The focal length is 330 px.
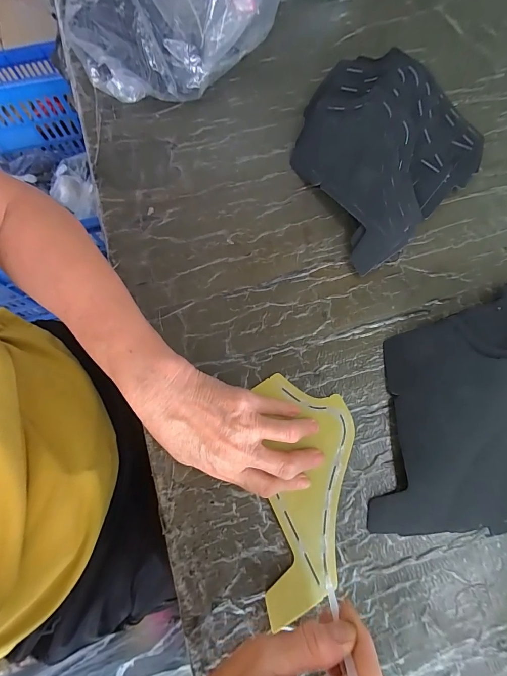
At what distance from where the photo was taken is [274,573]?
26.6cm

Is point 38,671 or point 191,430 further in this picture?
point 38,671

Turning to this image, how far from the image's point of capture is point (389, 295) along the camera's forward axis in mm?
337

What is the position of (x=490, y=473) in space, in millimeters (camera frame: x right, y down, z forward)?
(196, 112, 257)

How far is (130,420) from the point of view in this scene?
37.2cm

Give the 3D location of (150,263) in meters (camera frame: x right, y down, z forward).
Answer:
(-0.108, -0.079, 0.354)

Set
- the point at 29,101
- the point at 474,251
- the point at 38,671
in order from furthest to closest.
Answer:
the point at 29,101, the point at 38,671, the point at 474,251

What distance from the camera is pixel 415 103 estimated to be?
35.5 cm

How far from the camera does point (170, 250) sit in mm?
358

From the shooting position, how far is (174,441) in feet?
0.830

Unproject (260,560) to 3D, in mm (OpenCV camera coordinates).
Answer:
(7, 184, 269)

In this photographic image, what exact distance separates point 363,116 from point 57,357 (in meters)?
0.421

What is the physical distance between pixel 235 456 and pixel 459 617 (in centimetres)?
22.1

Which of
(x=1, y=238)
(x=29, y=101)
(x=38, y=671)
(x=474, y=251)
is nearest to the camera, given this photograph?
(x=1, y=238)

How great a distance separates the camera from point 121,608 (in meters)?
0.342

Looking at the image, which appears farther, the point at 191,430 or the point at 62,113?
the point at 62,113

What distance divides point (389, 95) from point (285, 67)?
165 mm

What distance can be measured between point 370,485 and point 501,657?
152 mm

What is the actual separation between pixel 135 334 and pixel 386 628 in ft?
0.989

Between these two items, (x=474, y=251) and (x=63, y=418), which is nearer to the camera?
(x=63, y=418)

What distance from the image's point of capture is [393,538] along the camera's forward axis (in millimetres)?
270

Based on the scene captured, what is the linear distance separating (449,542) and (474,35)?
2.064ft

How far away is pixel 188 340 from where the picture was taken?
32.9cm
